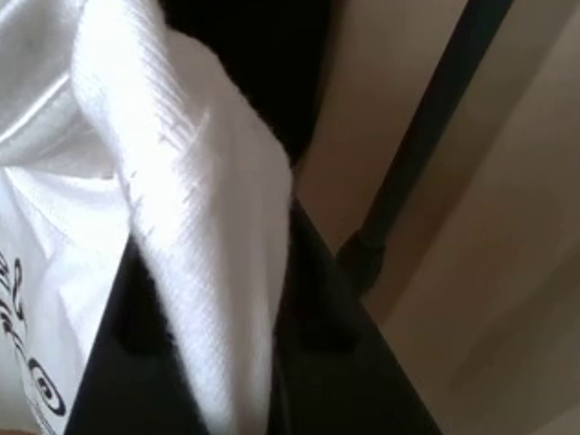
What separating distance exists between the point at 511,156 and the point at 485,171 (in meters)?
0.038

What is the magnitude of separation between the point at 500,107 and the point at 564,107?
57 millimetres

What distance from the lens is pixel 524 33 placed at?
55.6cm

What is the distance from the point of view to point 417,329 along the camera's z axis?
0.930 metres

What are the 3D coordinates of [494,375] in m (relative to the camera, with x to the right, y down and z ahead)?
(0.274, 0.218, 0.890)

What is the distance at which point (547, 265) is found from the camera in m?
0.715

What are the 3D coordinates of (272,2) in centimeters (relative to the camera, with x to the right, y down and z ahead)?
(-2.0, -22.2, 61.1)

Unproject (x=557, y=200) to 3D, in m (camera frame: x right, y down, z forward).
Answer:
(0.260, -0.017, 0.649)

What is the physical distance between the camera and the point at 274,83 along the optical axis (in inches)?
26.65

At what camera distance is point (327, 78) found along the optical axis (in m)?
0.725

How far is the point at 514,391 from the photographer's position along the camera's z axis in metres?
0.887

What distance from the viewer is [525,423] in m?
0.916

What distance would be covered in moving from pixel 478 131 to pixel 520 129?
0.043 meters

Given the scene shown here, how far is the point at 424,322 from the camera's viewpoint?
912mm

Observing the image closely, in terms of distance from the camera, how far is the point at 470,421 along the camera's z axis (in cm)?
99.3

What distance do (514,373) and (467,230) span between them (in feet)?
0.783
